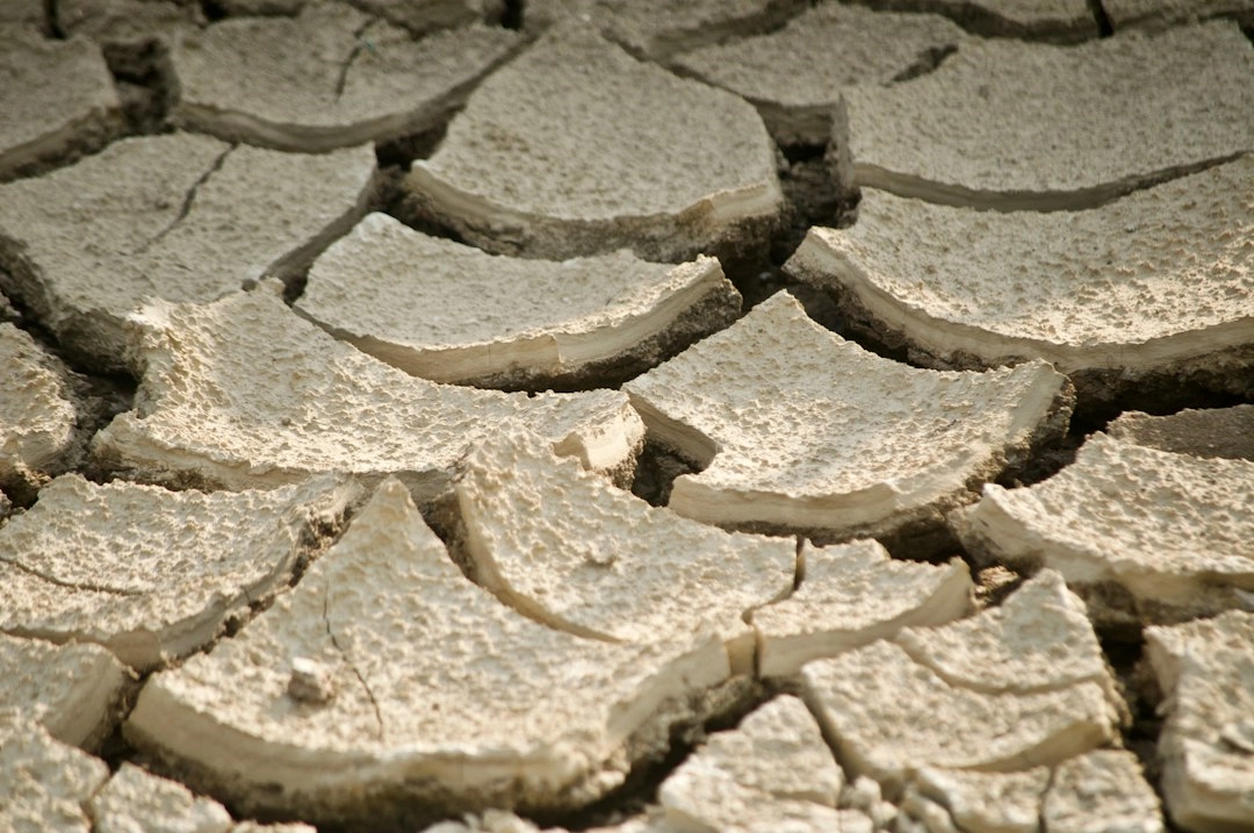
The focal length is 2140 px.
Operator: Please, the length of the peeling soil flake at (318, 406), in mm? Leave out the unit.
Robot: 165
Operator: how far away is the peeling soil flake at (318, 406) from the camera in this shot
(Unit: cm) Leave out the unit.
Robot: 71.3
